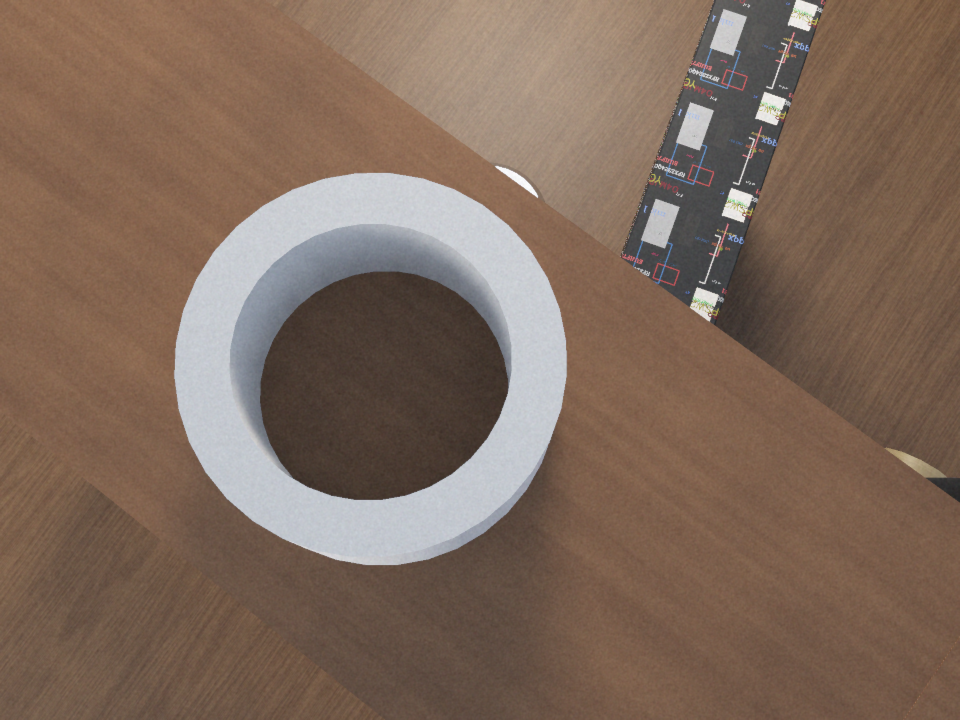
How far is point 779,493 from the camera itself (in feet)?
1.256

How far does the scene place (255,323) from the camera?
0.365 metres

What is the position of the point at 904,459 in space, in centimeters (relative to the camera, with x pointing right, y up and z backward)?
(25.5, -6.0, -76.5)

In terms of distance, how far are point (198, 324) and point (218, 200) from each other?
0.071 m

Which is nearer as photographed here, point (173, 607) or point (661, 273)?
point (661, 273)

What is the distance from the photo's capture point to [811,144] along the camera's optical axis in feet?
3.062

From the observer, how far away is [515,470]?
13.24 inches

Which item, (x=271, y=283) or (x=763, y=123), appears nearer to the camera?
(x=271, y=283)

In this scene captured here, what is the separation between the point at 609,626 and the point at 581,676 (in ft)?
0.055

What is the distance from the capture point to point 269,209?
0.351m

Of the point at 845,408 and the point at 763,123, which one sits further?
the point at 845,408

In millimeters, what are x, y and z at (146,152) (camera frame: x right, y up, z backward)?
(-106, 66, -405)

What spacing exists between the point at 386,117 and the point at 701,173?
0.258 m

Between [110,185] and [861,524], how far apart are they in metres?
0.254

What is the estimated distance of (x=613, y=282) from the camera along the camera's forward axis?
0.396 m

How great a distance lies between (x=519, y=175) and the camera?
2.927 ft

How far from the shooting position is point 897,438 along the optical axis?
35.01 inches
